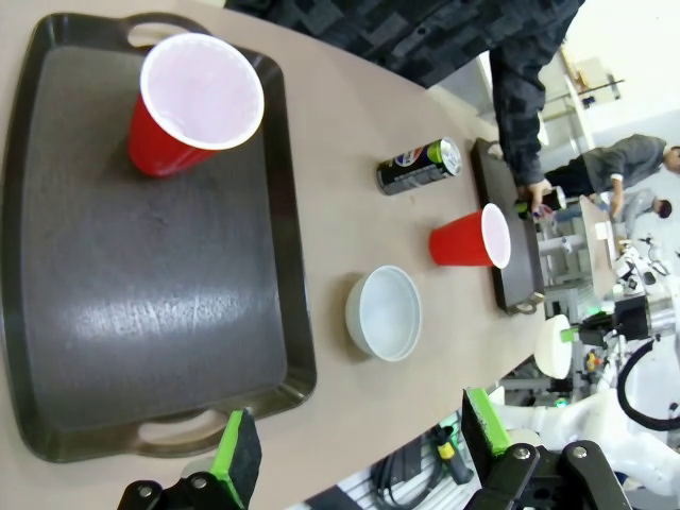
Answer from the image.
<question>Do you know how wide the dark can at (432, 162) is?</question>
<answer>1.9 inches</answer>
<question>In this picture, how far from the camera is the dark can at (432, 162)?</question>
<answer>18.2 inches</answer>
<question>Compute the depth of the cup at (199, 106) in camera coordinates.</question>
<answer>11.7 inches</answer>
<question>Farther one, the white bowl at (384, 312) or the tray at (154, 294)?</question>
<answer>The white bowl</answer>
